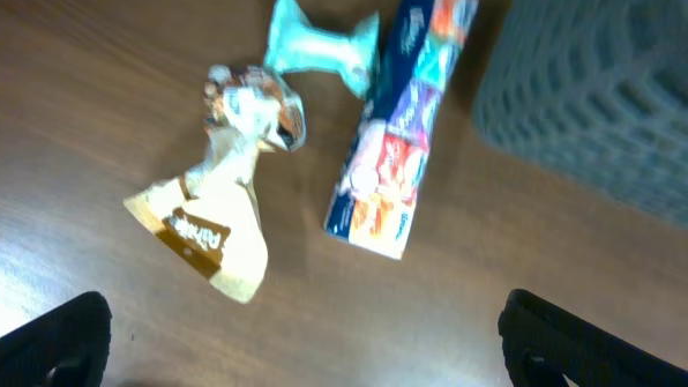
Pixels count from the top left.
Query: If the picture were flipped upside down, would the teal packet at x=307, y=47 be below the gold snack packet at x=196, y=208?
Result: yes
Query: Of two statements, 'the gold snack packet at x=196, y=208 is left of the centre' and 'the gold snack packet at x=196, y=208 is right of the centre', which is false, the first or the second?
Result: the second
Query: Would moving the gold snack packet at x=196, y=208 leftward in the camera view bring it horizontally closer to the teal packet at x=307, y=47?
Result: no
